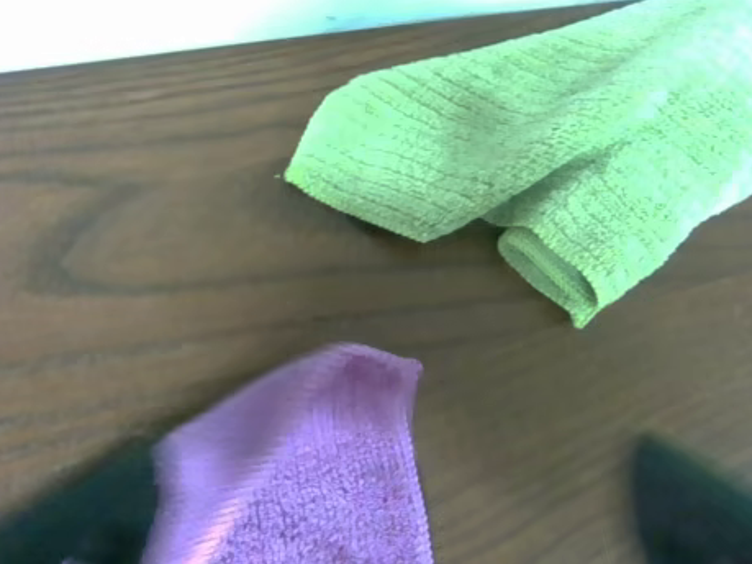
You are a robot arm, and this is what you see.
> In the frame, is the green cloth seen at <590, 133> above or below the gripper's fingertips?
In the frame, the green cloth seen at <590, 133> is above the gripper's fingertips.
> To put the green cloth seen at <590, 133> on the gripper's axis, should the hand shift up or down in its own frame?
In the gripper's own frame, pointing straight at the green cloth seen at <590, 133> requires the gripper to move up.
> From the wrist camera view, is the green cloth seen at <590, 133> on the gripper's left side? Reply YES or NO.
NO
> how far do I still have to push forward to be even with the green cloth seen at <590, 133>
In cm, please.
Approx. 14.1 centimeters.
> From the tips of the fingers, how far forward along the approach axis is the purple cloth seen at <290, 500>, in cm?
6.5 centimeters.
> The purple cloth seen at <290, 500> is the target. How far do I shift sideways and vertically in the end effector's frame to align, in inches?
Shift 1.3 inches to the left and 3.0 inches down.
